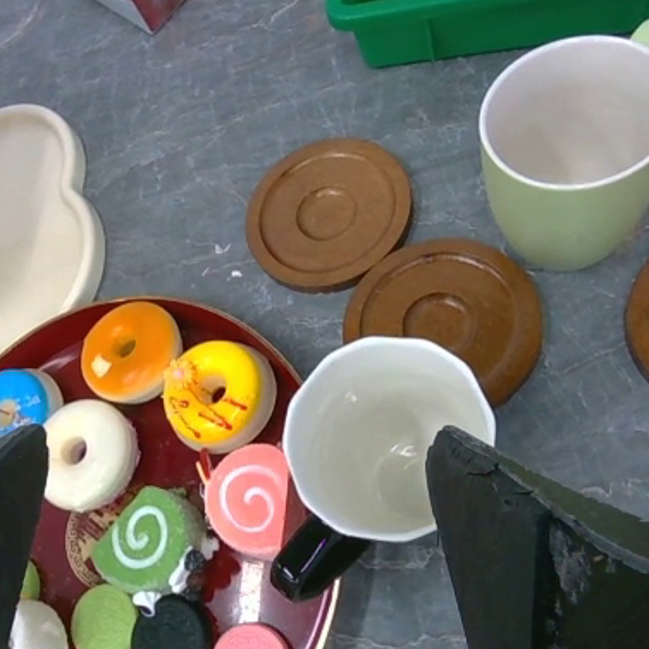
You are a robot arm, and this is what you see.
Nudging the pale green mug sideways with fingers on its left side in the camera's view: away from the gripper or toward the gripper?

away from the gripper

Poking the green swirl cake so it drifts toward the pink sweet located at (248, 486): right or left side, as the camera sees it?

left

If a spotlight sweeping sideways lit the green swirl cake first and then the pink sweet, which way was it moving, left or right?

right

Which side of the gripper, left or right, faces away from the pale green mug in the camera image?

left

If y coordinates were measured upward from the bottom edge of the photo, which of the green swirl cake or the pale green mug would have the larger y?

the pale green mug

